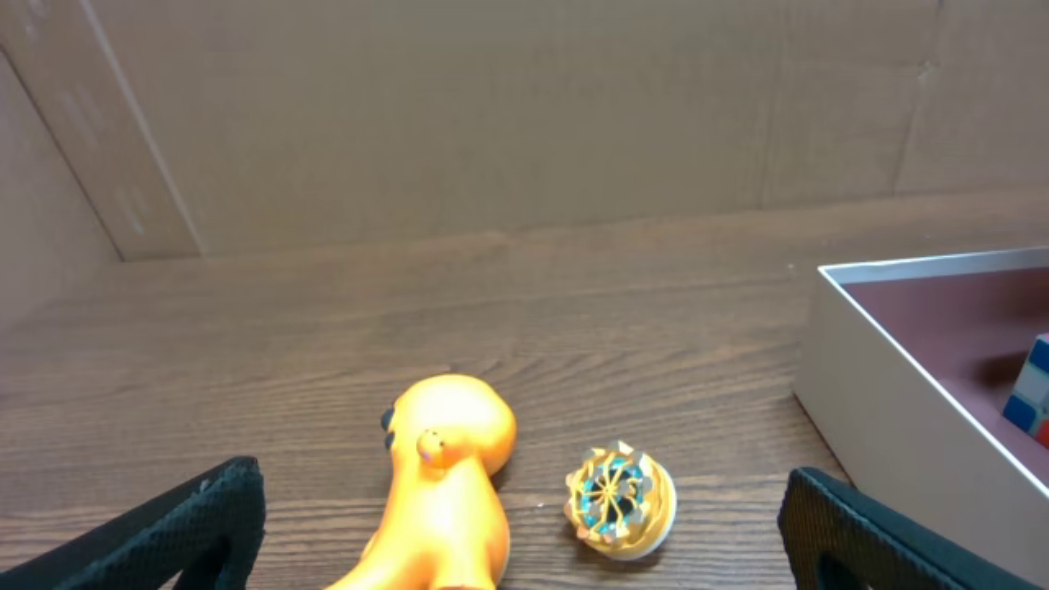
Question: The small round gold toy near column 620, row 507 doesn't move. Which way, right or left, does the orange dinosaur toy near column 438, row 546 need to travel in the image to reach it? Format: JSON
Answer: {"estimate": "right"}

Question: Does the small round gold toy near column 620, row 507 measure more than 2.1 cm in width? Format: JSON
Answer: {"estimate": true}

